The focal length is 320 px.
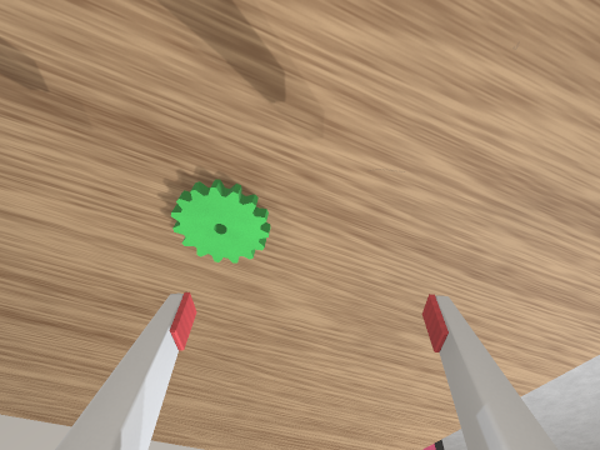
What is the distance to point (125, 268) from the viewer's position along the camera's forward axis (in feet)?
0.67

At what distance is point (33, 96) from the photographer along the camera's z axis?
5.55 inches

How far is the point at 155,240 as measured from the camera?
0.618 ft

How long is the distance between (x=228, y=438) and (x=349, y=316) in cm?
26.5

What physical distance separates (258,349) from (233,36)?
21.4cm

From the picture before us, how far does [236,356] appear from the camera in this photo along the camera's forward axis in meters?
0.26

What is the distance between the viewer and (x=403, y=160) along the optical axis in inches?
5.80

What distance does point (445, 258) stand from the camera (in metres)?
0.18

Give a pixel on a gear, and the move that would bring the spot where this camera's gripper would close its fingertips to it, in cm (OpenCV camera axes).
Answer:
(225,210), offset (-4.0, -3.5, 4.5)

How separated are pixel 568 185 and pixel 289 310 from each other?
17.1 centimetres

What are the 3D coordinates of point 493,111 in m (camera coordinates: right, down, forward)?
(0.080, -0.047, 0.131)

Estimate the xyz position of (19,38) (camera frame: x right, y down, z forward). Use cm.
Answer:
(-10.6, -7.1, 12.7)

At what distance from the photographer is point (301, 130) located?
0.14 meters

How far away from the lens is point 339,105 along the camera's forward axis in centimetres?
13.4

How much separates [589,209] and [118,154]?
231mm
